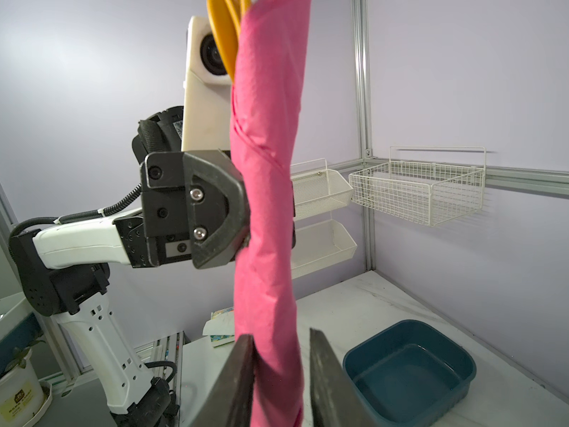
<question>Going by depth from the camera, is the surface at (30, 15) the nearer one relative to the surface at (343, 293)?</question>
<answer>yes</answer>
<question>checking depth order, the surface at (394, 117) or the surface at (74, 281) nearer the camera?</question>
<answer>the surface at (74, 281)</answer>
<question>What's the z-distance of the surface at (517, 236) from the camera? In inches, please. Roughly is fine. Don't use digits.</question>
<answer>twenty inches</answer>
